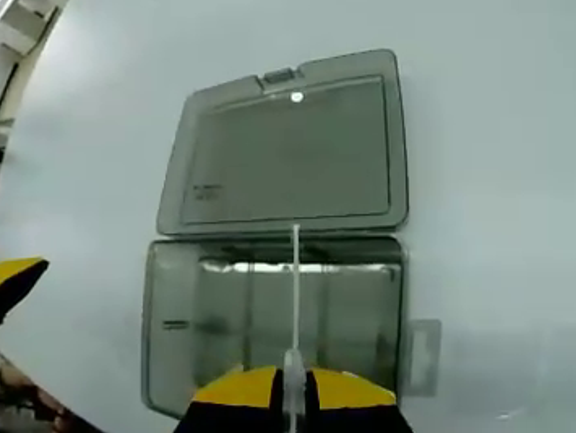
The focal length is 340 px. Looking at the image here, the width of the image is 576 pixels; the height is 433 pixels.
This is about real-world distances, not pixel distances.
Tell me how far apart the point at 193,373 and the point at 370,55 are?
25.0cm

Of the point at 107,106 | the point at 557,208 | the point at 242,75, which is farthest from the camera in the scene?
the point at 107,106

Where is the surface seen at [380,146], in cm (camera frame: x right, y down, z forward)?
(5.1, -3.9, 18.3)

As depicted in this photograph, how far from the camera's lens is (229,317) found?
227 mm

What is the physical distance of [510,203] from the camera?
0.552 feet

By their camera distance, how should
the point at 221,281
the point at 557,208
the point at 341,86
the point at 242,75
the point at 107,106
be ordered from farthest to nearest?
the point at 107,106 → the point at 242,75 → the point at 221,281 → the point at 341,86 → the point at 557,208

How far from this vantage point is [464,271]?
0.173 meters

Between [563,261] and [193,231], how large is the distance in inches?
8.96

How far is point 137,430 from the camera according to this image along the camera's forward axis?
24.4 cm

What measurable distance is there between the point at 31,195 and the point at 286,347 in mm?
468

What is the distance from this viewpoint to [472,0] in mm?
201

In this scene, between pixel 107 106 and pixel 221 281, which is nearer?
pixel 221 281

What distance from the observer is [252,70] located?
273 mm

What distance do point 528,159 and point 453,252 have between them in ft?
0.244

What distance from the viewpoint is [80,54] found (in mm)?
474

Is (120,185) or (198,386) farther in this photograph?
(120,185)

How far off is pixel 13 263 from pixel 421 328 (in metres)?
0.231

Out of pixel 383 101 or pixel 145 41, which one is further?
pixel 145 41

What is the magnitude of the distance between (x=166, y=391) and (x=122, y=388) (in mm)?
101

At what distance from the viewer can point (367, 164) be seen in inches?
7.21

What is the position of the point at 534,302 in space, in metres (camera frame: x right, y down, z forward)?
(0.136, 0.048, 0.150)

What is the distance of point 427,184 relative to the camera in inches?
7.59

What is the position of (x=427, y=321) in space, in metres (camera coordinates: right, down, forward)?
(0.062, 0.047, 0.139)
